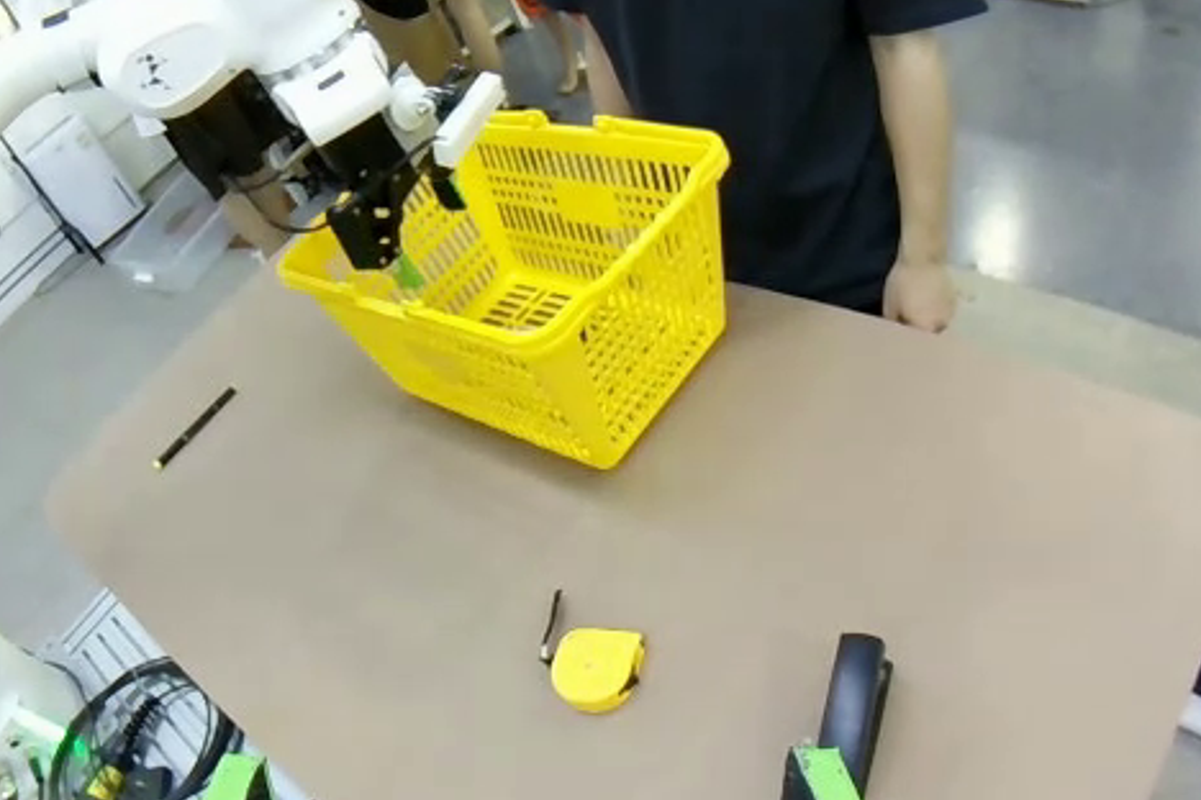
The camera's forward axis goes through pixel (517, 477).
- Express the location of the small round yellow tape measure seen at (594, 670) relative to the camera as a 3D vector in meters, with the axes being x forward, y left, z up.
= (0.631, -0.054, -0.132)
